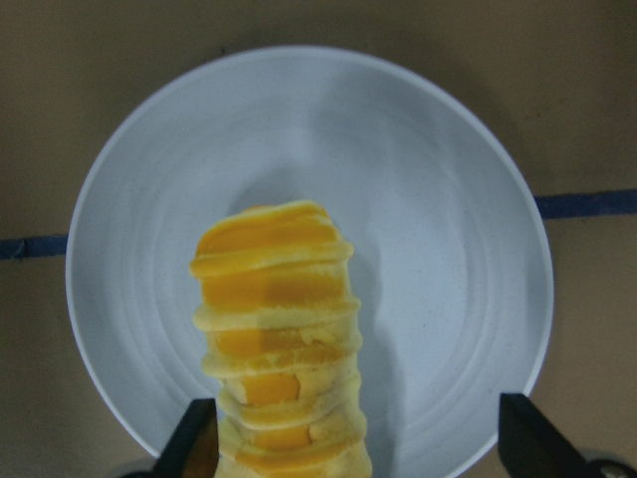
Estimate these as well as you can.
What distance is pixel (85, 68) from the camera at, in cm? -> 20.5 cm
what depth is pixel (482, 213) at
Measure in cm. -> 18.6 cm
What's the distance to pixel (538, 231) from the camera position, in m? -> 0.170 m
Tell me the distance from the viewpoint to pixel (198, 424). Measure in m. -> 0.127 m
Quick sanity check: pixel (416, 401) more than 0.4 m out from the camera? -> No
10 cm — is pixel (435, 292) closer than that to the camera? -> No
